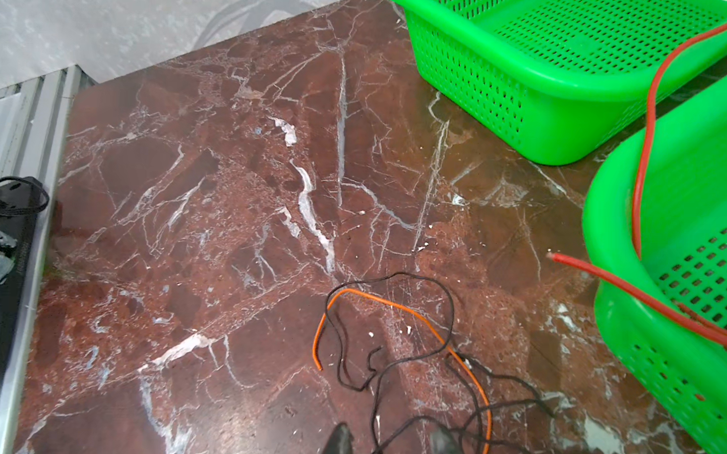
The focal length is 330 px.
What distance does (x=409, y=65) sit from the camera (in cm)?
38.3

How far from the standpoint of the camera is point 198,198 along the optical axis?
1.059 feet

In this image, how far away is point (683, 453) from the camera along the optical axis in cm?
15.9

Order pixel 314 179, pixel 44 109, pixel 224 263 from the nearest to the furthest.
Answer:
pixel 224 263 < pixel 314 179 < pixel 44 109

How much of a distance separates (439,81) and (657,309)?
0.891ft

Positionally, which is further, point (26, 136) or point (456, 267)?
point (26, 136)

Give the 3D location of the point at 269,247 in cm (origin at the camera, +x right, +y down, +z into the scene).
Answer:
(-7.6, 1.6, 27.9)

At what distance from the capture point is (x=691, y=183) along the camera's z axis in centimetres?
18.5

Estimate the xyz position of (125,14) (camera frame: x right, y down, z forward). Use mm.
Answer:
(-315, -265, 487)

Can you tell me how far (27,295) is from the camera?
29.2 cm

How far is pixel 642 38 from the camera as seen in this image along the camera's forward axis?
33.4 centimetres

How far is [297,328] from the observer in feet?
0.774

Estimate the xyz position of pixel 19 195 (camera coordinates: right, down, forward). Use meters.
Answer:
(-0.332, -0.028, 0.351)

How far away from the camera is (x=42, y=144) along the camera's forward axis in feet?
1.349

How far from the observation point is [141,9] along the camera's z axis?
489 millimetres

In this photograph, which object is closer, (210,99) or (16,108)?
(210,99)

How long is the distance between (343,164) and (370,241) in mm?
86

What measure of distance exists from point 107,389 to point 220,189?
169 mm

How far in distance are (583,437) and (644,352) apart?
0.060 meters

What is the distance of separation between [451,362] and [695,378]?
0.122 metres

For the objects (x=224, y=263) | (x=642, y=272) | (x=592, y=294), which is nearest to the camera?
(x=642, y=272)

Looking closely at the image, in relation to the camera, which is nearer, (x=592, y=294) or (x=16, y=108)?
(x=592, y=294)

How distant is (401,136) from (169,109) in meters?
0.277
